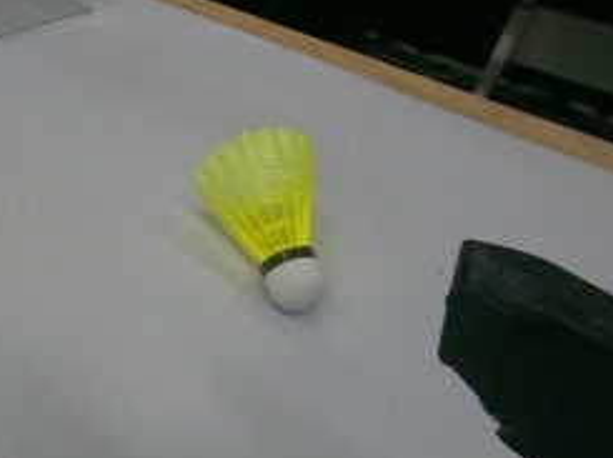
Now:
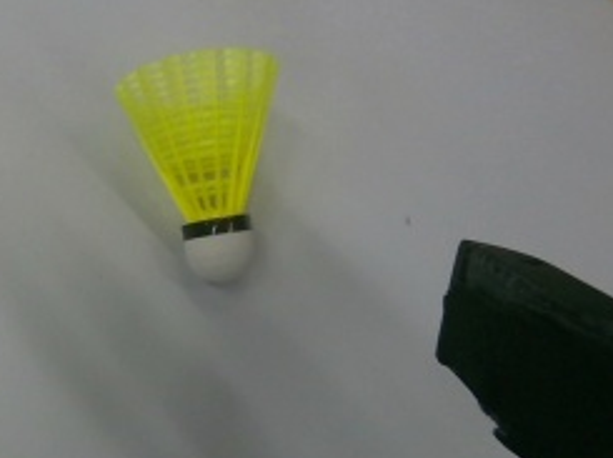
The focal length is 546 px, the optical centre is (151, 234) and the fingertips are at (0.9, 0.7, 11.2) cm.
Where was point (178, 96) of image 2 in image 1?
[249, 160]
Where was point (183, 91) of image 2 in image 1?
[253, 156]
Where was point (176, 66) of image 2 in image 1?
[245, 140]
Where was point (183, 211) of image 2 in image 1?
[260, 253]
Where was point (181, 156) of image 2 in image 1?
[255, 205]
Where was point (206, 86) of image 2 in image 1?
[269, 152]
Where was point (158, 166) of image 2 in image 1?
[235, 223]
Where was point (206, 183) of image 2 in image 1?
[278, 224]
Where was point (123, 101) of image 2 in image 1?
[204, 177]
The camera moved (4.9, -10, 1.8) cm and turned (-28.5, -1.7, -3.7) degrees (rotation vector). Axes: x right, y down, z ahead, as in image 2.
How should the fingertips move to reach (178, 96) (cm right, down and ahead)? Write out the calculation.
Match in image 1: (249, 160)
Lens distortion: small
Corrected for the turn = (249, 160) rotated by (28.5, 1.7, 3.7) degrees = (306, -158)
Parallax in y = -158 - 96 = -254 px
Pixels from centre = -158 - 234 = -392 px
Depth = (focal length * move down - pixels from centre * move ahead) / parallax = (546 * (-10) - (-392) * 1.8) / (-254) = (-5460 - (-705.6)) / (-254) = -4754.4 / (-254) = 18.7 cm
Right of the camera = (x - centre x) * depth / focal length = (178 - 151) * 18.7 / 546 = 0.9 cm
Down from the camera = (y - centre y) * depth / focal length = (96 - 234) * 18.7 / 546 = -4.7 cm
Offset = (right, down, depth) - fingertips = (0.9, -4.7, 18.7) - (0.9, 0.7, 11.2) = (0.0, -5.4, 7.5) cm
Would closing now pinch that exact spot? no
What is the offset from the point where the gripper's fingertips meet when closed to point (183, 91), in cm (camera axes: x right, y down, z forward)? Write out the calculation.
Match in image 1: (253, 156)
Lens distortion: small
Corrected for the turn = (253, 156) rotated by (28.5, 1.7, 3.7) degrees = (312, -164)
Parallax in y = -164 - 91 = -255 px
Pixels from centre = -164 - 234 = -398 px
Depth = (focal length * move down - pixels from centre * move ahead) / parallax = (546 * (-10) - (-398) * 1.8) / (-255) = (-5460 - (-716.4)) / (-255) = -4743.6 / (-255) = 18.6 cm
Right of the camera = (x - centre x) * depth / focal length = (183 - 151) * 18.6 / 546 = 1.1 cm
Down from the camera = (y - centre y) * depth / focal length = (91 - 234) * 18.6 / 546 = -4.9 cm
Offset = (right, down, depth) - fingertips = (1.1, -4.9, 18.6) - (0.9, 0.7, 11.2) = (0.2, -5.6, 7.4) cm
Would closing now pinch that exact spot? no
